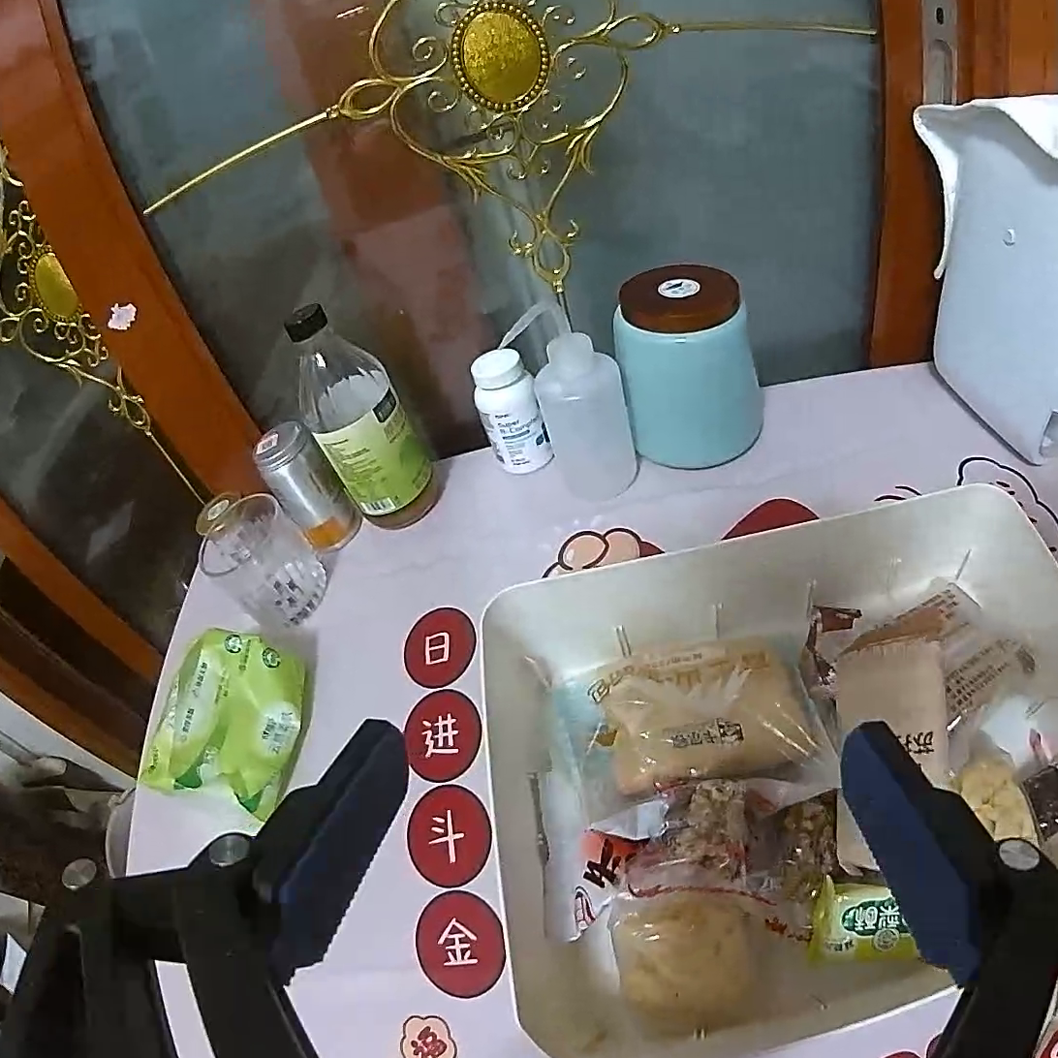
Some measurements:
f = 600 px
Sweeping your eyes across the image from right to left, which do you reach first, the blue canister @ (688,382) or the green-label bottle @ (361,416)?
The blue canister
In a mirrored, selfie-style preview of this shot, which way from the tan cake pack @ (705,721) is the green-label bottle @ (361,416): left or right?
Right
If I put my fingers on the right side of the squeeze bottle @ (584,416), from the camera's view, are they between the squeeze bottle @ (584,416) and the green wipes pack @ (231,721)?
No
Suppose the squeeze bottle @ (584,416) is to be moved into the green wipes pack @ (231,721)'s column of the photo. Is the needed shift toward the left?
Yes
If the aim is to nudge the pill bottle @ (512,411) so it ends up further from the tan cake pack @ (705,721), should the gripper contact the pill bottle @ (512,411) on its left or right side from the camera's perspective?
Right
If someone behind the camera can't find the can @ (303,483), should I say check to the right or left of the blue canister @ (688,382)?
Left
